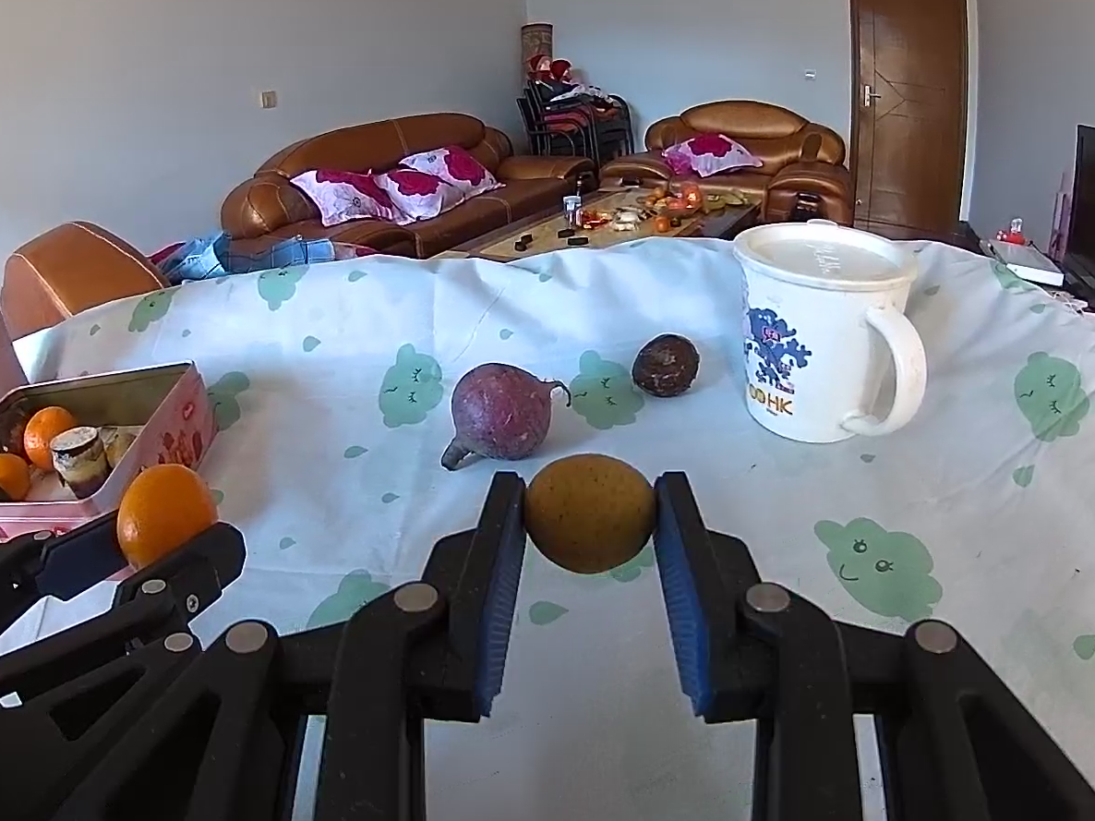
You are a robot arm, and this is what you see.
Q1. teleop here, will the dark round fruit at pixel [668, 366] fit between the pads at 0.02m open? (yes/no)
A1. No.

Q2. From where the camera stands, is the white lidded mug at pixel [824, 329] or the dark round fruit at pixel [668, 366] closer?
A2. white lidded mug

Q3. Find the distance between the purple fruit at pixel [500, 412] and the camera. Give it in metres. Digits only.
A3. 0.26

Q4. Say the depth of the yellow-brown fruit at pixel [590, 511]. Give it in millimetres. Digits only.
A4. 108

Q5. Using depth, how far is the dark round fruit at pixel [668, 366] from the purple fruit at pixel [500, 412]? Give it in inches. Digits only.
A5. 4

